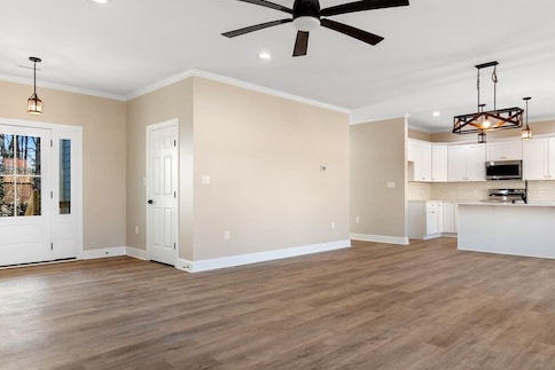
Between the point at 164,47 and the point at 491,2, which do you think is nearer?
the point at 491,2

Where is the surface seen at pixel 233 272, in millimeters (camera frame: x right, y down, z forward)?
(-609, 1227, 5311)

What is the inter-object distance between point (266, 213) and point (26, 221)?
3664 mm

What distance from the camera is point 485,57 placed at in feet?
15.5

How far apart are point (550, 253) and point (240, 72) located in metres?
5.79

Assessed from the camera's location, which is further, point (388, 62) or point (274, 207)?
point (274, 207)

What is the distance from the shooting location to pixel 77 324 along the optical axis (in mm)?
3280

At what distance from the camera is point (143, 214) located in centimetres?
648

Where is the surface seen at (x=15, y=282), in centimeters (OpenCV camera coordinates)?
(-322, 121, 484)

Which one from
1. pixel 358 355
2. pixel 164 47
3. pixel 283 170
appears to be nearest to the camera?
pixel 358 355

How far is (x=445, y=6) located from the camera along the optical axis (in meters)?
3.46

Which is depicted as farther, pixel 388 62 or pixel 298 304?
pixel 388 62

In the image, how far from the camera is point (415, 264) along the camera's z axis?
5770mm

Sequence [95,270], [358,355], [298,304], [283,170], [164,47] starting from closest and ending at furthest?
[358,355] → [298,304] → [164,47] → [95,270] → [283,170]

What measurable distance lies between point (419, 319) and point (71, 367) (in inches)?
105

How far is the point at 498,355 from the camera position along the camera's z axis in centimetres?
246

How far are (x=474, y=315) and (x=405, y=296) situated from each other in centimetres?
79

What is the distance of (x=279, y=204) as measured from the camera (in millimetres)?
6481

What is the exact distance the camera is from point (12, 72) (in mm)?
5700

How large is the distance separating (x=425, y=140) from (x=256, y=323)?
8.31 m

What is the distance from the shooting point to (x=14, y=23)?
4.08 m

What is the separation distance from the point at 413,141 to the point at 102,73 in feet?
22.4

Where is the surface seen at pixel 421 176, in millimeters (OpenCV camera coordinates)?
(3664, -198, 9366)
